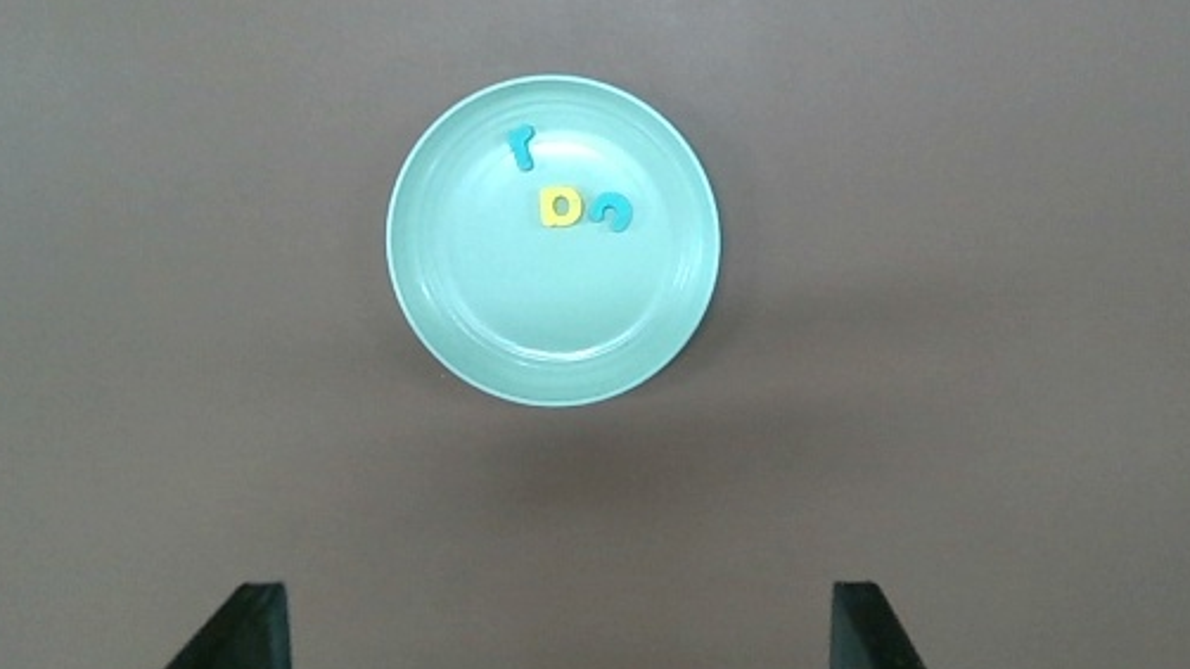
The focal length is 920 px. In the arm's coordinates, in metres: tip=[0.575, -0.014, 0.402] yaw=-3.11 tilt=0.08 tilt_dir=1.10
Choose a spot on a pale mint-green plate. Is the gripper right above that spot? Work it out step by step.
Pale mint-green plate: pixel (477, 328)
Where the gripper would land: (630, 252)
Error right in the image ≈ -0.096 m
Error up in the image ≈ -0.046 m
Image right, in the arm's axes = (cos(yaw), sin(yaw)) = (cos(-3.11), sin(-3.11)) = (-1.000, -0.032)
Image up, in the arm's axes = (-sin(yaw), cos(yaw)) = (0.032, -1.000)
Move = error right × image right + error up × image up = -0.096 × (-1.000, -0.032) + (-0.046) × (0.032, -1.000) = (0.095, 0.049) m
Goal = tip + move = (0.575, -0.014) + (0.095, 0.049) = (0.670, 0.035) m
Distance to move = √(0.095² + 0.049²) = 0.107 m
Lined up (within 0.02 m)? 0.107 ≥ 0.02, so no
